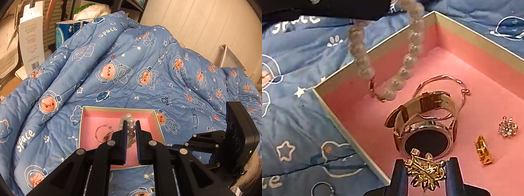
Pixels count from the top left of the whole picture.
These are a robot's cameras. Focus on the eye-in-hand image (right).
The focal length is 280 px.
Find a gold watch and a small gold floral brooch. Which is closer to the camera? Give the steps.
Gold watch: at (428, 127), depth ≈ 20.7 cm
Small gold floral brooch: at (426, 174), depth ≈ 12.1 cm
Compare the depths: 12.1 < 20.7
Closer: small gold floral brooch
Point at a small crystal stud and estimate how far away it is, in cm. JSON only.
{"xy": [506, 127], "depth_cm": 23.5}
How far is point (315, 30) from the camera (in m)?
0.328
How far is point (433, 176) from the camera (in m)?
0.120
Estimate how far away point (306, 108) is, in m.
0.272
